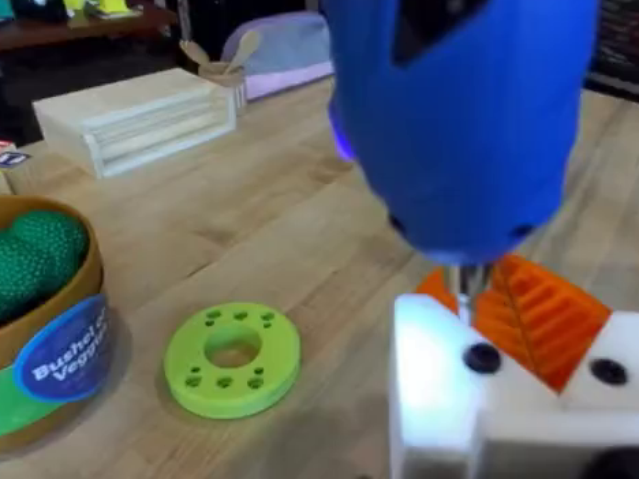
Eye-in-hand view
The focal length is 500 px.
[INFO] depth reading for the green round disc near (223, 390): 31 cm
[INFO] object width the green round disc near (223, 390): 9 cm
